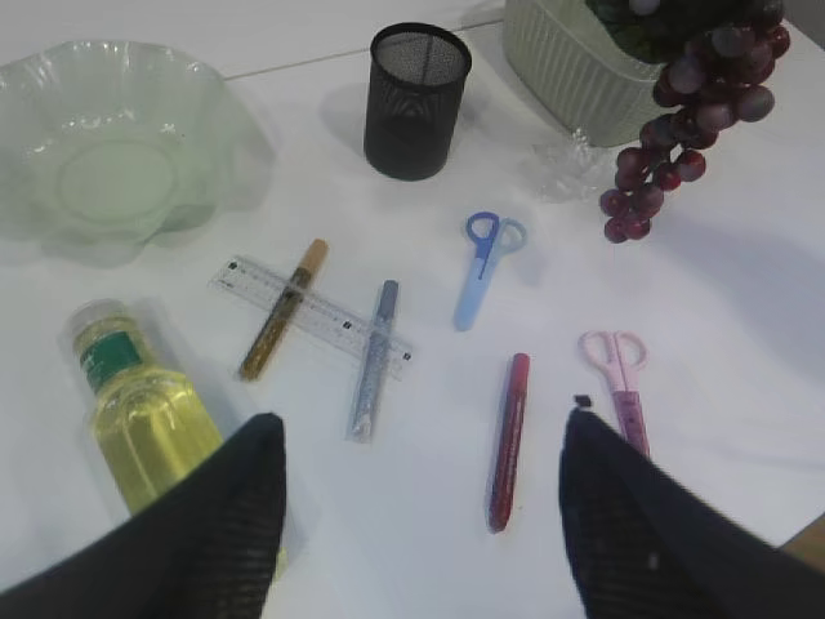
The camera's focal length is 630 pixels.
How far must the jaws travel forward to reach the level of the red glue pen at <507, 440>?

26.8 cm

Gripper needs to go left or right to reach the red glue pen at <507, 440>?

Right

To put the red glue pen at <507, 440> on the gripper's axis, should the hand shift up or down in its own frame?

Down

